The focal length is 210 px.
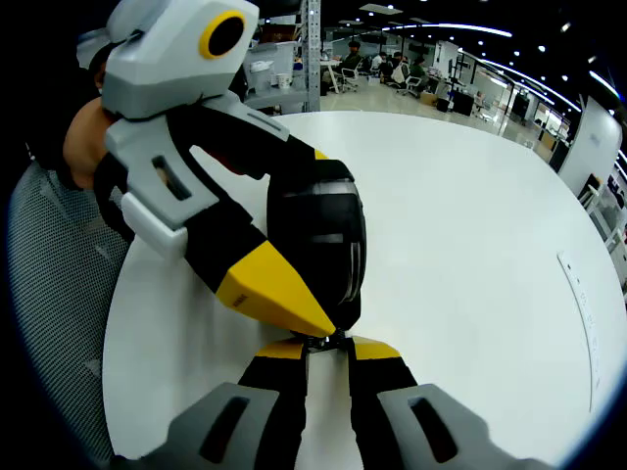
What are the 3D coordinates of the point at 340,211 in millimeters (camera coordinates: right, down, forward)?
(8, -13, 87)

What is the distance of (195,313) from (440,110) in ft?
15.05

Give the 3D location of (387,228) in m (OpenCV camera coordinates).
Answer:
(0.061, -0.011, 0.183)

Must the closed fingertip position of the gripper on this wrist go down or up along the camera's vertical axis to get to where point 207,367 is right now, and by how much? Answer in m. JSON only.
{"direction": "down", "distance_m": 0.025}

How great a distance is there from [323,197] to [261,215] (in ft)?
0.40

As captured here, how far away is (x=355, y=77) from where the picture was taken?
3458 millimetres

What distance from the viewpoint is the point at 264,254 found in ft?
0.23

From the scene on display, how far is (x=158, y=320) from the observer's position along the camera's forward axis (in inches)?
4.87

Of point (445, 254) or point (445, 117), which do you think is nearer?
point (445, 254)

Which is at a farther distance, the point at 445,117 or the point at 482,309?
the point at 445,117

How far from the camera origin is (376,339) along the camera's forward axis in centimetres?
12.2

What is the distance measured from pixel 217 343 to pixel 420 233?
7.58 inches

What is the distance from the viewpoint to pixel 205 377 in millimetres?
102

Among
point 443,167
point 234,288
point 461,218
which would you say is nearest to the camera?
point 234,288

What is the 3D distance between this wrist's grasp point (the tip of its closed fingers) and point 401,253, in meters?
0.09

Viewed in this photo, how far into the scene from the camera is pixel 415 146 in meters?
0.30

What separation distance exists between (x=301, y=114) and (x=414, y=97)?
470.4 cm

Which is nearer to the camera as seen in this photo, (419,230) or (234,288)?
(234,288)

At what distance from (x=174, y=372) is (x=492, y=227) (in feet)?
1.11

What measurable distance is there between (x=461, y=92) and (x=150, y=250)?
5125mm

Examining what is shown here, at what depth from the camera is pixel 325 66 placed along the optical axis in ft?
9.88

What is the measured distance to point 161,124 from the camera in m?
0.06

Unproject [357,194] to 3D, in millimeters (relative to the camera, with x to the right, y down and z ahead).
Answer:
(17, -21, 92)

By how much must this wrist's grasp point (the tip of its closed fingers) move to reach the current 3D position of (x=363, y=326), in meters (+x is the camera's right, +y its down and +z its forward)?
(0.025, -0.005, 0.003)

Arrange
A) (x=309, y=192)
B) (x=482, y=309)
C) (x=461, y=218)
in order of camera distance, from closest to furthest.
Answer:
(x=309, y=192), (x=482, y=309), (x=461, y=218)

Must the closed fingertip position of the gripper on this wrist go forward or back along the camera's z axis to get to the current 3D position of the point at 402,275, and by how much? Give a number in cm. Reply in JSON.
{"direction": "forward", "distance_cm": 2.7}

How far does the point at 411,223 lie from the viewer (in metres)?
0.19
